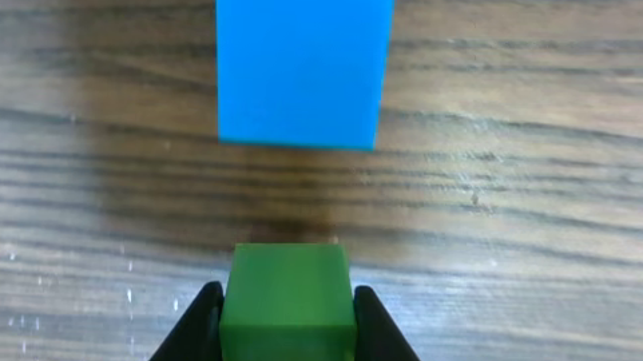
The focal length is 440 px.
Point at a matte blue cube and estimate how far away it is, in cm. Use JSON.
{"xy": [302, 23], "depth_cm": 6.7}
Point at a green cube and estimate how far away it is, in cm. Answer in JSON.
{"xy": [288, 317], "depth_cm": 8.0}
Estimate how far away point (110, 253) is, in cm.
11.6
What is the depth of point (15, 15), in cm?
9.1
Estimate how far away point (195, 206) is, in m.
0.109
